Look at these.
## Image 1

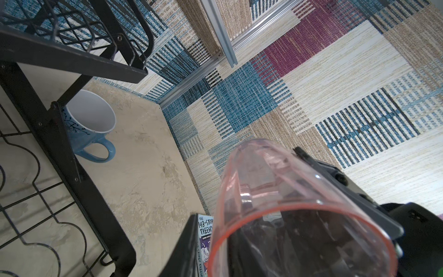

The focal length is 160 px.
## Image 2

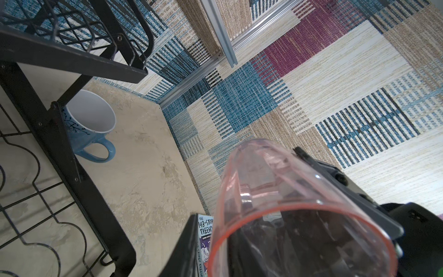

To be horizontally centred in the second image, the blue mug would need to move right.
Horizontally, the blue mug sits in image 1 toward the left.
